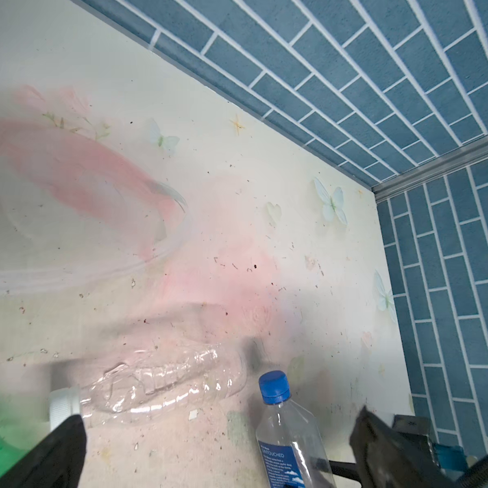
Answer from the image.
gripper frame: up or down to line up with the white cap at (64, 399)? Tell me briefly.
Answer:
You'd move down.
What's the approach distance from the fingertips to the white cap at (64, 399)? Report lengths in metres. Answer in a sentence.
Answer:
The fingertips would come level with the white cap at (64, 399) after a forward move of 0.079 m.
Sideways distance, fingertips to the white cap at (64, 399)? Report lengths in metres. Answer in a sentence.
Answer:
Relative to the jaws, the side-to-side position of the white cap at (64, 399) is 0.111 m to the left.
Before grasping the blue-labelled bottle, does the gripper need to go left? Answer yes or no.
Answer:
No
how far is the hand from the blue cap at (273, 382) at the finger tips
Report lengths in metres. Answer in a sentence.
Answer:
Measured from the fingertips, the blue cap at (273, 382) is 0.206 m away.
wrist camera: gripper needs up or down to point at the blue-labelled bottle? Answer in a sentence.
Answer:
The gripper, to aim squarely at the blue-labelled bottle, must move in the image down.
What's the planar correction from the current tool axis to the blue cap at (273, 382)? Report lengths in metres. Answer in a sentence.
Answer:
It's 0.060 m to the right and 0.138 m down in the gripper's frame.
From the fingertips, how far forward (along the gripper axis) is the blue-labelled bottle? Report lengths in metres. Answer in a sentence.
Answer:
The approach-axis offset between the TCP and the blue-labelled bottle is 0.111 m.
